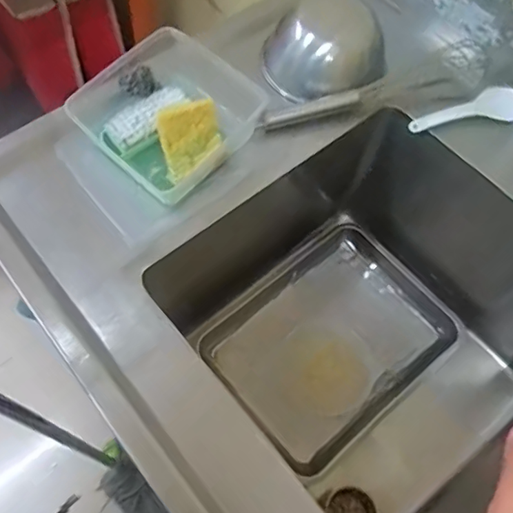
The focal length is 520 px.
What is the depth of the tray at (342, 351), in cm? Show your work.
Edge pixels: (249, 415), (398, 269)
Physical size ≈ 35.9 cm
Apparent size = sqrt((398 - 249)^2 + (415 - 269)^2) = 209 px
Distance from the camera = focal length * physical size / apparent size = 520 * 35.9 / 209 = 89.3 cm
